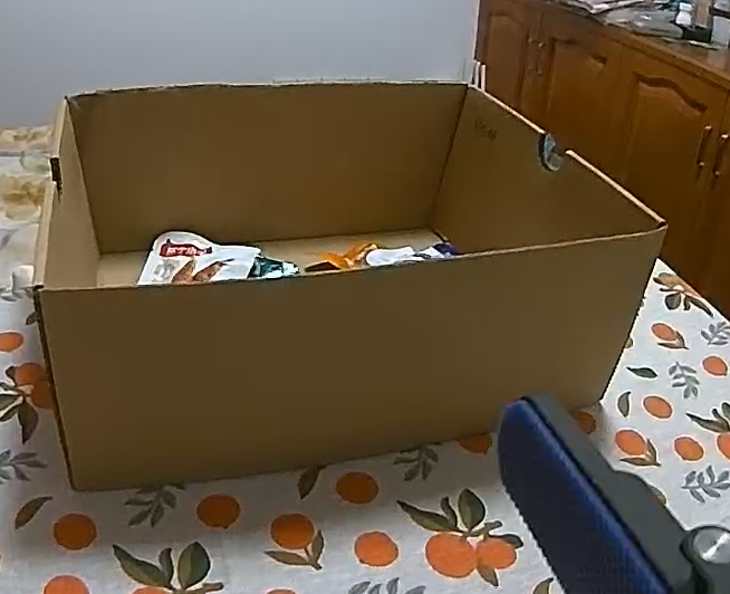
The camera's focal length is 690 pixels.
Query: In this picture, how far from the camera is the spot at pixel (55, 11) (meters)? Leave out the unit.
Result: 1.795
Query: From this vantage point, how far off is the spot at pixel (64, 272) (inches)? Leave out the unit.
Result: 11.7
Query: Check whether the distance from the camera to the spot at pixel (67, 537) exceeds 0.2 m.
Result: Yes.
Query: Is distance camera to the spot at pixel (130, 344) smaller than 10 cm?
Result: No.
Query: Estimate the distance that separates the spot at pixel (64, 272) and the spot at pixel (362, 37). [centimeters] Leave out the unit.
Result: 212.8
